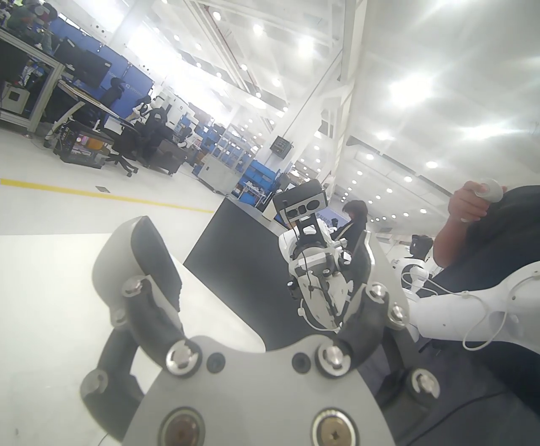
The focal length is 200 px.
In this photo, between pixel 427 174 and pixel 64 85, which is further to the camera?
pixel 427 174

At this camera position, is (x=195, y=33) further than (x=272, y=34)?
Yes

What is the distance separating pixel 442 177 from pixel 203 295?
6.753m

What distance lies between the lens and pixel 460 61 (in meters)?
2.766

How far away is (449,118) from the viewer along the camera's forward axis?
371.1 centimetres

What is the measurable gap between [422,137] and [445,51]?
6.623 feet

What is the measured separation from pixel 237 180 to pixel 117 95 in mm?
3216

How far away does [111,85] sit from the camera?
3.030 m

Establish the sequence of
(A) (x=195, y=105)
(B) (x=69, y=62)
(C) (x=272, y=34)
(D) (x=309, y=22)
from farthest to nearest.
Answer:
1. (A) (x=195, y=105)
2. (C) (x=272, y=34)
3. (D) (x=309, y=22)
4. (B) (x=69, y=62)

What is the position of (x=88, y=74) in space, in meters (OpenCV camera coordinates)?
(-2.008, -1.707, 2.133)

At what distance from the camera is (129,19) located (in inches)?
173.57

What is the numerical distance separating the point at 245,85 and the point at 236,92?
43.2 cm

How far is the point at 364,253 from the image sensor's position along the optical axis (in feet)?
0.347

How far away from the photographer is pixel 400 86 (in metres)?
3.815

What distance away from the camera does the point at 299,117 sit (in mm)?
5311

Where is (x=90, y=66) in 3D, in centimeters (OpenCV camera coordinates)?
(-197.9, -179.6, 210.5)

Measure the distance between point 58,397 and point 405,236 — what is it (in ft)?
24.885

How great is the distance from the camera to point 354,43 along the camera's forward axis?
3282 millimetres

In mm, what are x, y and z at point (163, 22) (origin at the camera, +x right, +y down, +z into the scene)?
(-2758, -5583, 5180)

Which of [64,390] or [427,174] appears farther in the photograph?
[427,174]

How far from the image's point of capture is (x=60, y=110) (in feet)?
7.330

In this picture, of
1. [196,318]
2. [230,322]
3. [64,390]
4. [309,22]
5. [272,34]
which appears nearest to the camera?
[64,390]

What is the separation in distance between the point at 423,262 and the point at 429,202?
216.37 inches
